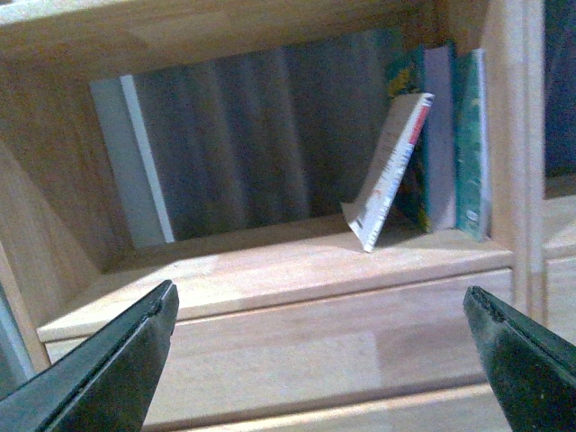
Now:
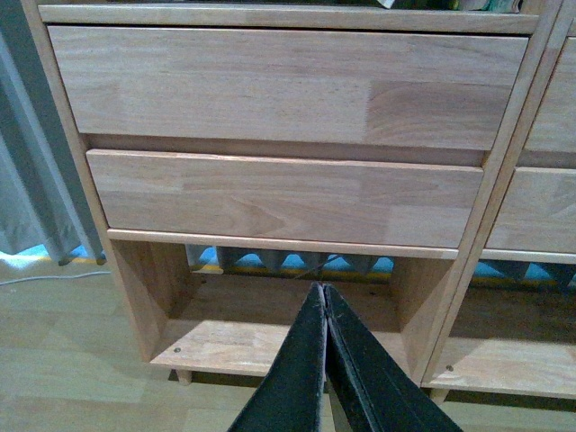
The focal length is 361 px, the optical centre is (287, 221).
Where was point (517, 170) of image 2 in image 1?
hidden
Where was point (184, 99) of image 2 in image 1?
[188, 383]
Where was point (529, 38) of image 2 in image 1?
[512, 269]
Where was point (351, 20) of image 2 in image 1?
[341, 287]
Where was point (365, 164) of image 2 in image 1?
[389, 405]
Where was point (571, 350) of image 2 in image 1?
out of view
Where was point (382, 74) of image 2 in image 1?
[384, 325]
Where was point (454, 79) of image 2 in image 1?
[454, 314]
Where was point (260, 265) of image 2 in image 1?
out of view
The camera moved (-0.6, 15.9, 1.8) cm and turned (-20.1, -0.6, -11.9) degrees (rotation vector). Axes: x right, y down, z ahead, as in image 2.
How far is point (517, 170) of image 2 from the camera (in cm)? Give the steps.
In image 1: hidden, so can't triangulate
Depth ≈ 46.4 cm
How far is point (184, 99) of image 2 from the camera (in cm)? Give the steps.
In image 1: (188, 383)
Lens distortion: small
Corrected for the turn = (188, 383) rotated by (20.1, 0.6, 11.9) degrees = (183, 226)
Parallax in y = 226 - 99 = 127 px
Pixels from centre = 226 - 221 = 5 px
Depth = (focal length · move down - pixels from centre · move ahead) / parallax = (361 · 15.9 - 5 · 1.8) / 127 = (5739.9 - 9) / 127 = 5730.9 / 127 = 45.1 cm
